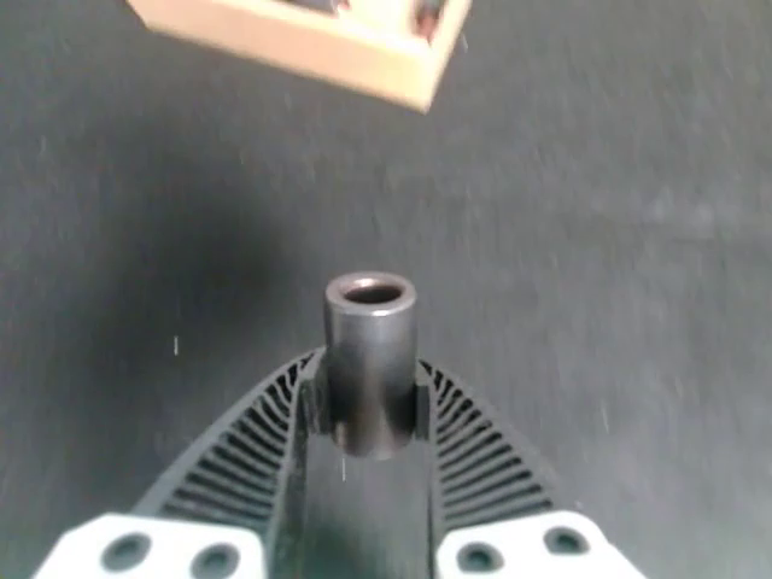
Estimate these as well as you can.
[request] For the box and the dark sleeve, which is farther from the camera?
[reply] the box
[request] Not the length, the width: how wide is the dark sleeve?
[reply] 2.1 cm
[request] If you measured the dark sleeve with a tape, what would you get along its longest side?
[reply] 4.2 cm
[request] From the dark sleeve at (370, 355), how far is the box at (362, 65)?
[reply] 18.3 cm
